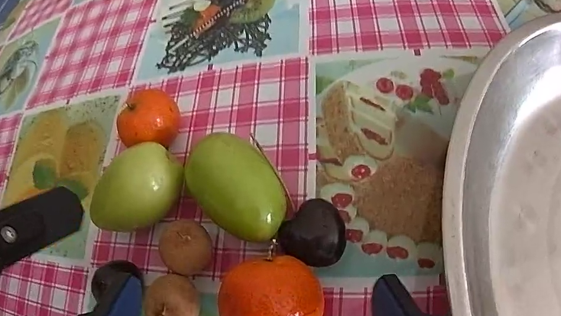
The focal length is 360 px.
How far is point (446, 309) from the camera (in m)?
0.13
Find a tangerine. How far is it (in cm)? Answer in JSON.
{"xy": [270, 301], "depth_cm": 12.3}
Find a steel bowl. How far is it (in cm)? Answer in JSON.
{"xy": [552, 224], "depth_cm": 12.5}
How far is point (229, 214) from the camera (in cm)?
14.9
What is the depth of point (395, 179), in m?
0.16
